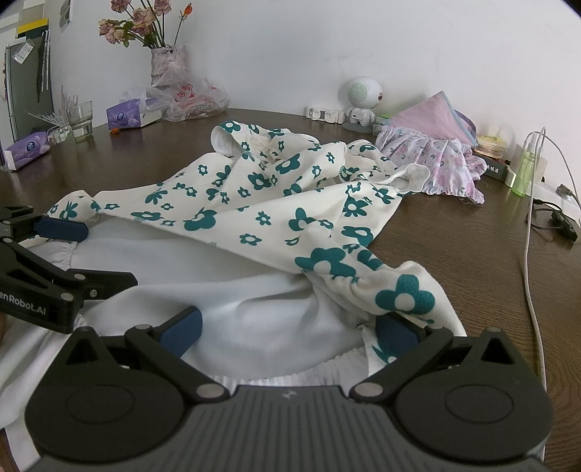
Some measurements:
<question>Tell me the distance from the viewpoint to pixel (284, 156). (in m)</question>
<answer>0.299 metres</answer>
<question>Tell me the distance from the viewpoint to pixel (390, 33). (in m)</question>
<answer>0.418 metres</answer>
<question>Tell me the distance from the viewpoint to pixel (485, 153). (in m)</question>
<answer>0.411 metres</answer>
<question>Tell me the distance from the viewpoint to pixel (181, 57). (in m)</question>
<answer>0.622 metres</answer>
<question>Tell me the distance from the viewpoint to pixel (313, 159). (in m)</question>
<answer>0.233 metres</answer>
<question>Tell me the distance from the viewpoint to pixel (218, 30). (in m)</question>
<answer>0.568 metres</answer>
